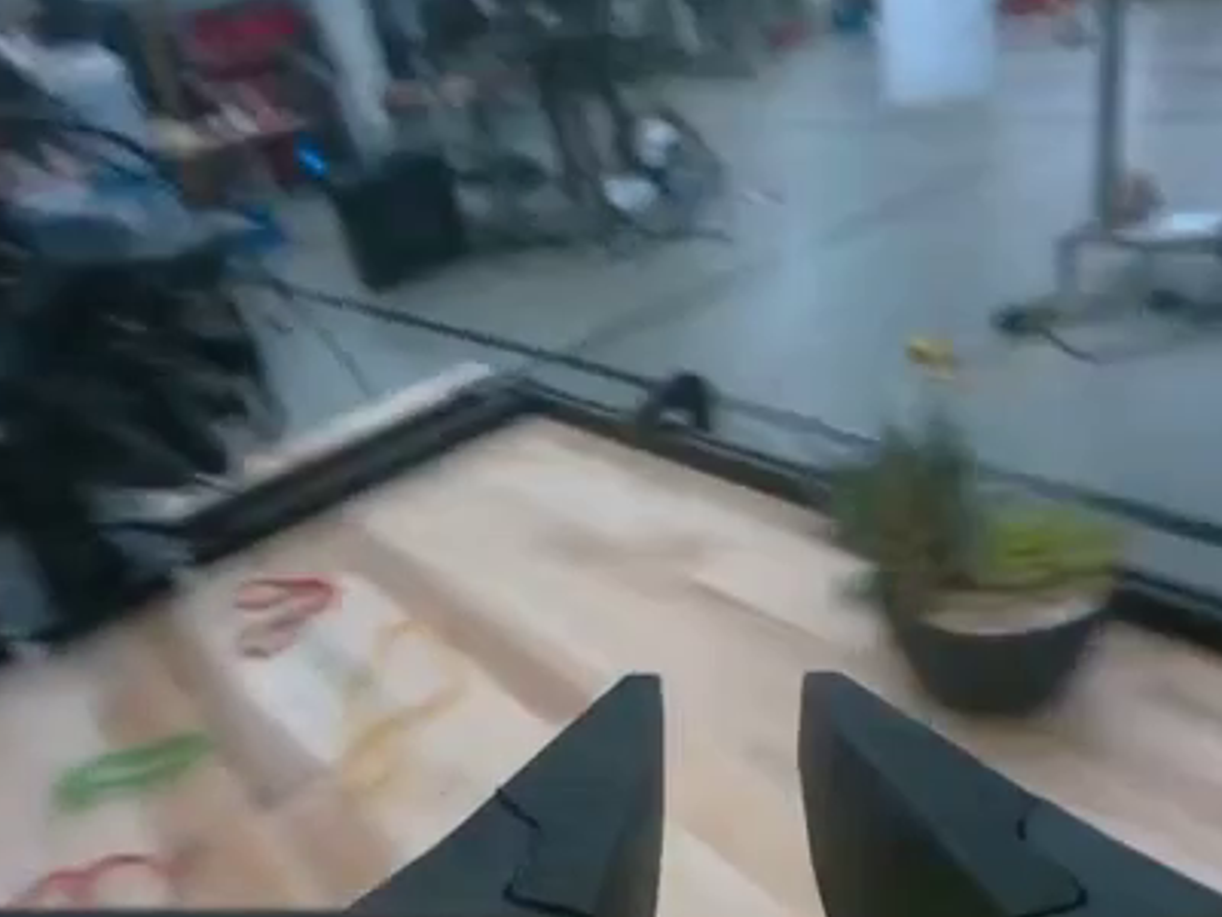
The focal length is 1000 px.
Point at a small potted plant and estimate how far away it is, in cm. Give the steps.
Position in the image: (991, 560)
Opposite edges: (834, 486), (1082, 653)
Apparent span = sqrt((1082 - 834)^2 + (653 - 486)^2) = 299 px
Actual span: about 12.7 cm
Distance = focal length * actual span / apparent span = 1000 * 12.7 / 299 = 42.5 cm
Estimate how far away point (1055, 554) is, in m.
0.403
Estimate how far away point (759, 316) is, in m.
3.562
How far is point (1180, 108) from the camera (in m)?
3.312
